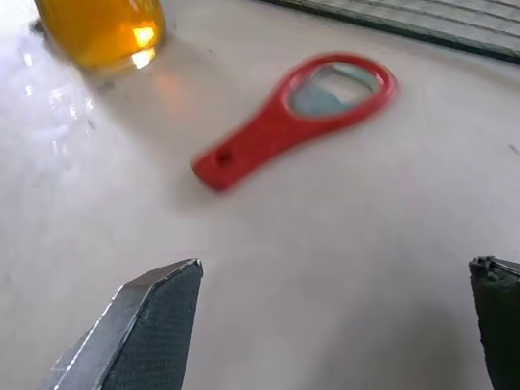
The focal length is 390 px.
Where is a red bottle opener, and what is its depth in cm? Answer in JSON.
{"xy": [300, 112], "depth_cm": 15.8}
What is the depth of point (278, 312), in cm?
10.8
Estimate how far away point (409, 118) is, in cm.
14.8
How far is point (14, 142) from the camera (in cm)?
18.6
